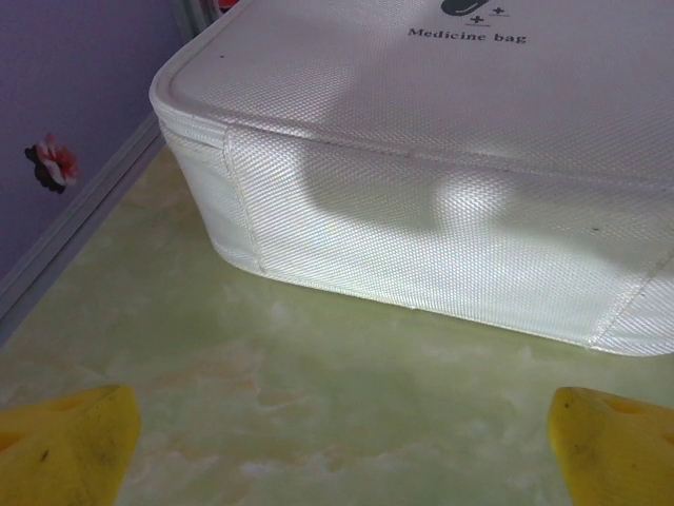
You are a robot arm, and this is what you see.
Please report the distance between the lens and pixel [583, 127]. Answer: 0.138m
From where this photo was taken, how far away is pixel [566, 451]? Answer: 0.084m
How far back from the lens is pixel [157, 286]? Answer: 0.222m
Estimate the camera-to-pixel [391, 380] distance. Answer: 0.180m
